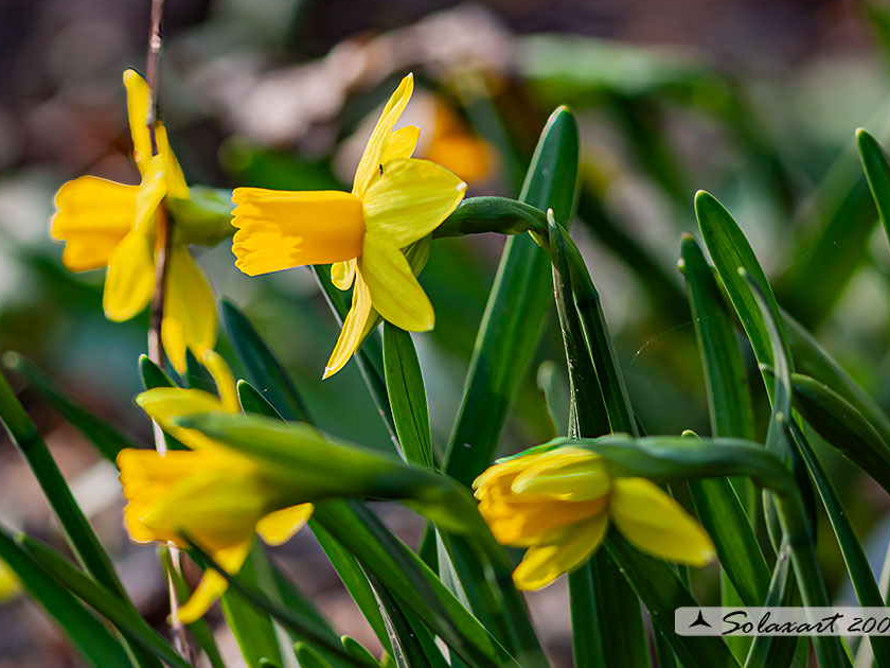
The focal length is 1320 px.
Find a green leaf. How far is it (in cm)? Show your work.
Location: (512, 309)
Edges: (462, 481), (568, 110)
Size in pixels = √((568 − 462)² + (481 − 110)²) = 386 px
True size ≈ 7.0 cm
Depth = focal length × true size / size in pixels = 1320 × 7.0 / 386 = 23.9 cm
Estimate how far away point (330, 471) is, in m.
0.164
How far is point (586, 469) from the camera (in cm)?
17.3
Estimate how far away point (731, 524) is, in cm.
20.9
